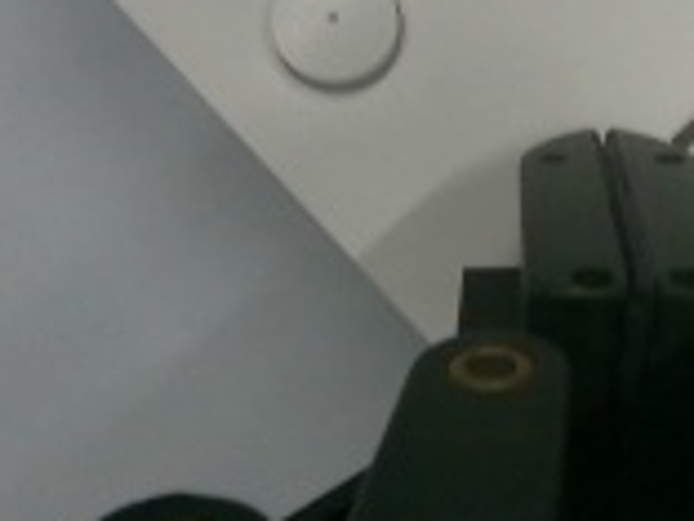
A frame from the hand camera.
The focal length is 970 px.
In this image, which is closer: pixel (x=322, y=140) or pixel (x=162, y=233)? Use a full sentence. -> Of pixel (x=322, y=140) and pixel (x=162, y=233), the shallower in depth is pixel (x=322, y=140).
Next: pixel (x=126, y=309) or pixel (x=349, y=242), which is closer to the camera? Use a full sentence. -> Of pixel (x=126, y=309) and pixel (x=349, y=242), the shallower in depth is pixel (x=349, y=242).
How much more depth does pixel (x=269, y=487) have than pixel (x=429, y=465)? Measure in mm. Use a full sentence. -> From the camera, pixel (x=269, y=487) is more distant than pixel (x=429, y=465) by 75 millimeters.
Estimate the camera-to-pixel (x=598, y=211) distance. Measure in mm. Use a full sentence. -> From where the picture was taken, pixel (x=598, y=211) is about 85 millimeters away.
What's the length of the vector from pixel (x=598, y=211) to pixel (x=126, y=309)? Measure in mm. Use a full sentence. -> The distance from pixel (x=598, y=211) to pixel (x=126, y=309) is 80 millimeters.
